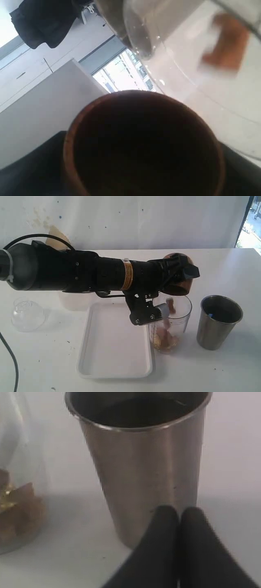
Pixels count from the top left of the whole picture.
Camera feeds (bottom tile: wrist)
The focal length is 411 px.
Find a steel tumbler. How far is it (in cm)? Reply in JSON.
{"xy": [142, 444], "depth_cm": 22.1}
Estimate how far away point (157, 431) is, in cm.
21.7
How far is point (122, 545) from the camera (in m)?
0.31
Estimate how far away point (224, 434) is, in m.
0.41
